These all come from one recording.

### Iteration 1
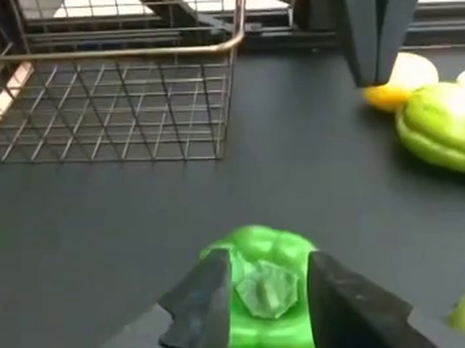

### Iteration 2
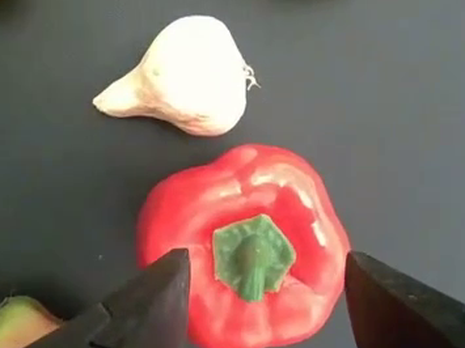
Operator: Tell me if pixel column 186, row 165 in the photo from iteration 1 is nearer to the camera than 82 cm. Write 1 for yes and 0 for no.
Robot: 1

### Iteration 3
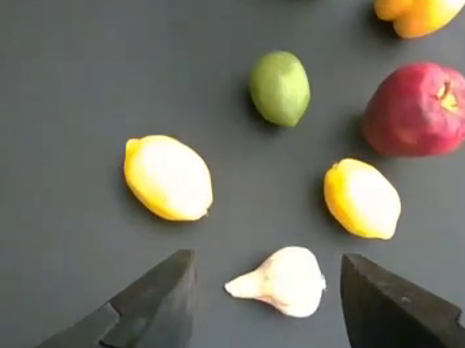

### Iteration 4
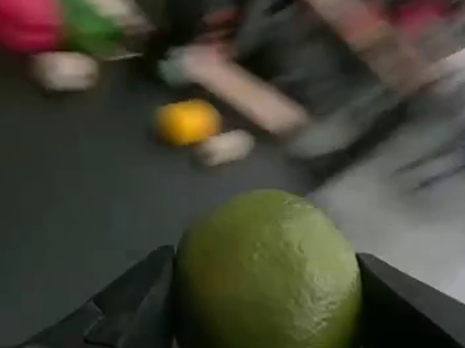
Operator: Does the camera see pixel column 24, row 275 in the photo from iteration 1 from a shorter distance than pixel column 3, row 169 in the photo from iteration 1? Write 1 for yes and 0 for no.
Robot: 1

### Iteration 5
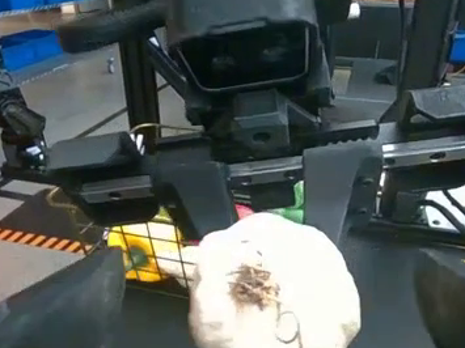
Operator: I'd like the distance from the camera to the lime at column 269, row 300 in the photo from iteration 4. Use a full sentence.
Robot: As far as I can tell, the lime at column 269, row 300 in the photo from iteration 4 is 8.1 cm from the camera.
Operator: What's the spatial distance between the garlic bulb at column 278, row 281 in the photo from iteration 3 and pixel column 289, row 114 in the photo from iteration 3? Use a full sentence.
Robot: The real-world distance between the garlic bulb at column 278, row 281 in the photo from iteration 3 and pixel column 289, row 114 in the photo from iteration 3 is approximately 12.9 cm.
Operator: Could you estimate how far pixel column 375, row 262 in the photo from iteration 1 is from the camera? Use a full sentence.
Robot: The camera sees pixel column 375, row 262 in the photo from iteration 1 at a depth of 29.0 cm.
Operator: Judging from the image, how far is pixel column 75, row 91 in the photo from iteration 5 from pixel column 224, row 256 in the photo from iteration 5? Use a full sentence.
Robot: Measured in 3D, the distance from pixel column 75, row 91 in the photo from iteration 5 to pixel column 224, row 256 in the photo from iteration 5 is 423.5 cm.
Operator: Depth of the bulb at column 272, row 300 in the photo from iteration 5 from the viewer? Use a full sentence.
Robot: The range from the camera to the bulb at column 272, row 300 in the photo from iteration 5 is 9.8 cm.
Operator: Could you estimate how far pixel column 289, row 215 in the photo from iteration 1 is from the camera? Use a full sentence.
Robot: As far as I can tell, pixel column 289, row 215 in the photo from iteration 1 is 32.6 cm from the camera.
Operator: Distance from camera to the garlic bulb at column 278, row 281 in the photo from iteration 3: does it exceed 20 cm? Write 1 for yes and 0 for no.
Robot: 1
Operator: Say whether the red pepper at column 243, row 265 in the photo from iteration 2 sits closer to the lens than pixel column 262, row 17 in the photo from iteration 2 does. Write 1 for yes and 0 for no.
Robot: 1
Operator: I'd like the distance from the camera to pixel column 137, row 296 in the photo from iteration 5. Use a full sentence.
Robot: Pixel column 137, row 296 in the photo from iteration 5 lies at roughly 46.4 cm from the camera.
